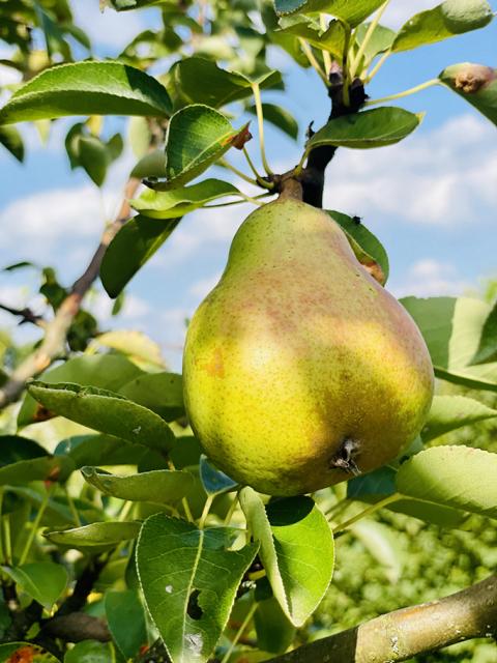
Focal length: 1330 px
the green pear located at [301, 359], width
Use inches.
2.9
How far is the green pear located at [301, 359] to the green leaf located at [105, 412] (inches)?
2.9
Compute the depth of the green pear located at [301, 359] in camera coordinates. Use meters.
0.399
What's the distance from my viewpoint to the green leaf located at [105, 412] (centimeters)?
43.3
